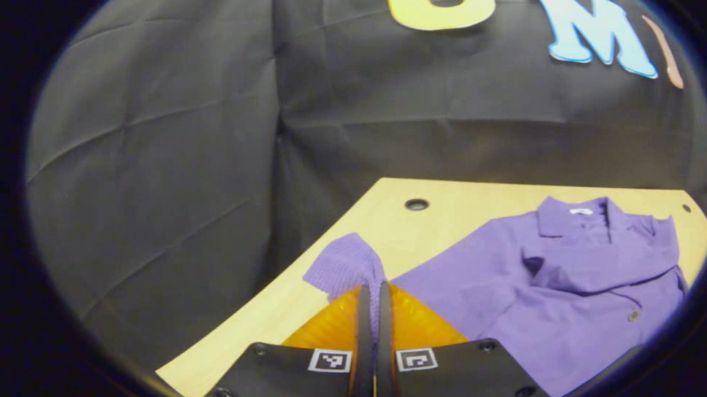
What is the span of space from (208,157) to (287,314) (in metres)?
0.610

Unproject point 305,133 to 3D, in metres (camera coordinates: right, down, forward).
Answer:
(-0.182, -0.274, 0.831)

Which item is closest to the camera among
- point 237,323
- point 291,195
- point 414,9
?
point 237,323

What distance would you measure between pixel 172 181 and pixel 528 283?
2.721 feet

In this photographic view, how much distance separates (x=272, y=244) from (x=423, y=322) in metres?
0.891

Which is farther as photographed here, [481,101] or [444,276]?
[481,101]

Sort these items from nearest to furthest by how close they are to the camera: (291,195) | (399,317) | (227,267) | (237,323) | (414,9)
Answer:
(399,317), (237,323), (414,9), (227,267), (291,195)

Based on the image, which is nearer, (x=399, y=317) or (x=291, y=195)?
(x=399, y=317)

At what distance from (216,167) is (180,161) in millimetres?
137

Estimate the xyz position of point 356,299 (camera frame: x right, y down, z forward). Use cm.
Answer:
(0.1, 6.4, 11.9)

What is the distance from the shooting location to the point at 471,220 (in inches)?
16.50

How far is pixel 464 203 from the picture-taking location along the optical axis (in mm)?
482

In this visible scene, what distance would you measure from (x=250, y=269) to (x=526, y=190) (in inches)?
36.74

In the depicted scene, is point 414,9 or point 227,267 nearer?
point 414,9

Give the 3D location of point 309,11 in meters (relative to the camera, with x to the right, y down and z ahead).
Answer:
(-0.193, -0.802, 0.605)

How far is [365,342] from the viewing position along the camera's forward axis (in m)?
0.077

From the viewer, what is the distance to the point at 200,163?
0.614m

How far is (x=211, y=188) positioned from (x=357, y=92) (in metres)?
0.580

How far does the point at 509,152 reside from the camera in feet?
1.655

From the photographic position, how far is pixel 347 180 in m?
0.834

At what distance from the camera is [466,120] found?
0.530 metres

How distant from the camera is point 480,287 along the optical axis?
0.819ft

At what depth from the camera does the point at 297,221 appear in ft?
3.397
